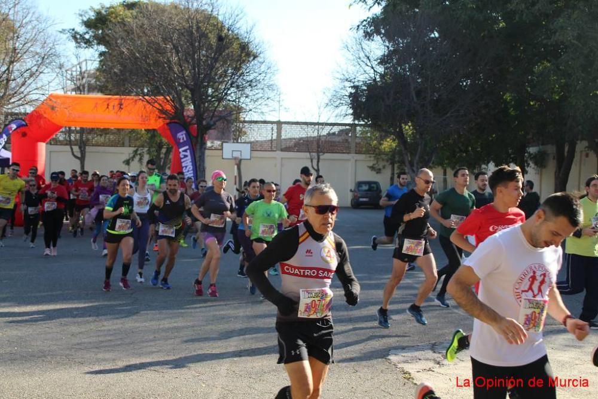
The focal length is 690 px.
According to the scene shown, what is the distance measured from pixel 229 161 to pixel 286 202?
33024 mm

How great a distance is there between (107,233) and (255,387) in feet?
18.3

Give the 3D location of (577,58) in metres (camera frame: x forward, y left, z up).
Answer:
(18.91, -7.67, 3.89)

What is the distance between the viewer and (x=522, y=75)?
82.8ft

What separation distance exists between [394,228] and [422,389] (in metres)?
5.81

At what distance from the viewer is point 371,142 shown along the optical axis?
4719 centimetres

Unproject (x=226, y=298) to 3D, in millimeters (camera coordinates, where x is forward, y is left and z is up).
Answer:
(10383, 1099, -1493)

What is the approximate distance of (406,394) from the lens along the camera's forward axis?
564 centimetres

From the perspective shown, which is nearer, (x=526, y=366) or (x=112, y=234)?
(x=526, y=366)

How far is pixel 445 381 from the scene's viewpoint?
6.00 metres

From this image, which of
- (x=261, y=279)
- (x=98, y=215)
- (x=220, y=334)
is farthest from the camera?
(x=98, y=215)

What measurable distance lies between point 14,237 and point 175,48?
32.4 feet

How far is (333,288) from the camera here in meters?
11.1

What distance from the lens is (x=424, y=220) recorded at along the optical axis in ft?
28.7

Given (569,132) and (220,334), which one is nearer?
(220,334)

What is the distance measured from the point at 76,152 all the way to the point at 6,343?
133 ft

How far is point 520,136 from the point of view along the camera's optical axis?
89.5ft

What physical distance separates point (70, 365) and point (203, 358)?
4.12 ft

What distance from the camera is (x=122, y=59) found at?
26.7 meters

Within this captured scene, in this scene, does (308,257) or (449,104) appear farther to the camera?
(449,104)

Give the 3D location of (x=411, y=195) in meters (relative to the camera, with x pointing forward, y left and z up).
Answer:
(8.70, -1.43, 0.05)

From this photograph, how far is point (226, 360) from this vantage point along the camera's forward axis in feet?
22.0

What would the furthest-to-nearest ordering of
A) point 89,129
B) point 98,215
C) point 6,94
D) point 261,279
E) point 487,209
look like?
point 89,129
point 6,94
point 98,215
point 487,209
point 261,279
